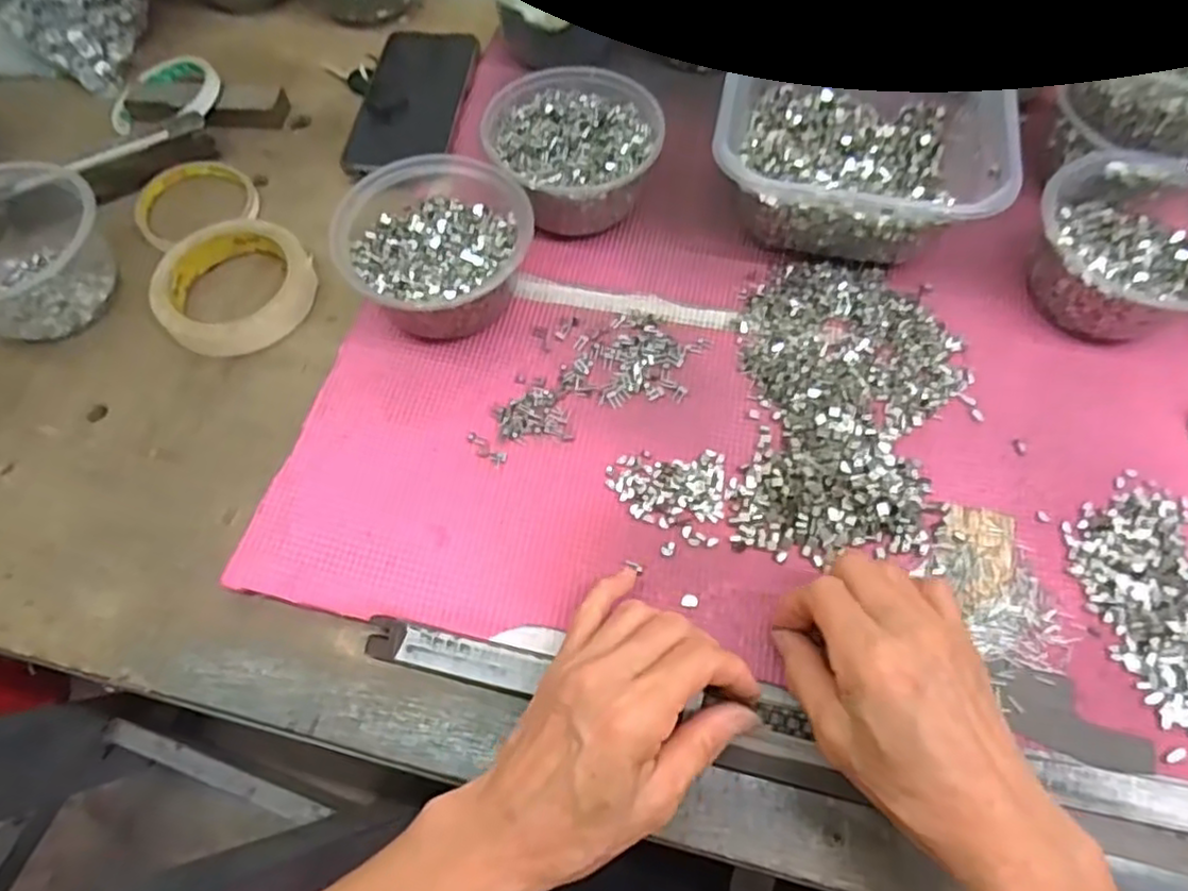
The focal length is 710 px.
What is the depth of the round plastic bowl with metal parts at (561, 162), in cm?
48.1
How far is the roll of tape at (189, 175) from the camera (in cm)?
52.3
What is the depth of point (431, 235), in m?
0.410
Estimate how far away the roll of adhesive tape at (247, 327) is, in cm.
46.6
